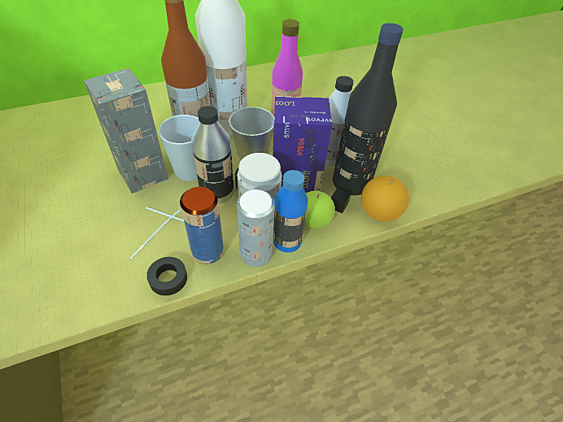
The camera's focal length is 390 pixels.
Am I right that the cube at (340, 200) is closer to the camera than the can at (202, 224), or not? Nope.
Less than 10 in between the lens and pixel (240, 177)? Nope.
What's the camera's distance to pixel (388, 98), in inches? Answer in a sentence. Pixel (388, 98) lies at roughly 23.5 in from the camera.
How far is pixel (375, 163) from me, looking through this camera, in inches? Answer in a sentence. Looking through the camera, pixel (375, 163) is about 27.4 in away.
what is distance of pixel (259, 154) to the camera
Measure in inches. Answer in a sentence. Measured from the camera, pixel (259, 154) is 24.7 in away.
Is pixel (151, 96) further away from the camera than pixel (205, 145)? Yep.
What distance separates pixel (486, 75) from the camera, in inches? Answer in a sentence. The camera sees pixel (486, 75) at a depth of 41.2 in.
